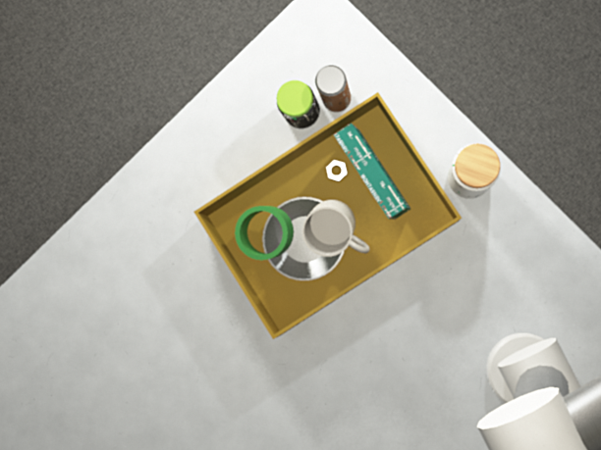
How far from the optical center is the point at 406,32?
2.237m

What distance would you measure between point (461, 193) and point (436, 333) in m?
0.251

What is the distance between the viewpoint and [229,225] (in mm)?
1440

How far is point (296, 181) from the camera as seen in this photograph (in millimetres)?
1431

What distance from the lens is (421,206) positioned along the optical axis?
1.400m

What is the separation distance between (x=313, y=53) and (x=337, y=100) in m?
0.152

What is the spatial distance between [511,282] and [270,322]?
1.404ft

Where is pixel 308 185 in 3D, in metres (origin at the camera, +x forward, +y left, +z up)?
(1.427, -0.015, 0.071)

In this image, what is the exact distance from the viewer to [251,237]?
4.704 ft

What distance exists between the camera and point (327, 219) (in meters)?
1.381

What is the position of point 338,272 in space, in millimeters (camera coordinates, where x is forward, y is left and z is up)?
(1410, -68, -84)

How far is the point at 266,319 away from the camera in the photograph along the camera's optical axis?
136.8cm

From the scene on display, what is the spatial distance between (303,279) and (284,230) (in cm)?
10.4

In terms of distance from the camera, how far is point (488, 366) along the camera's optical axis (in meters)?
1.339

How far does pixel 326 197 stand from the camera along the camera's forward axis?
1422mm

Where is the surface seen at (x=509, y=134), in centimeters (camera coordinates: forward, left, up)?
(218.1, -58.2, 25.2)
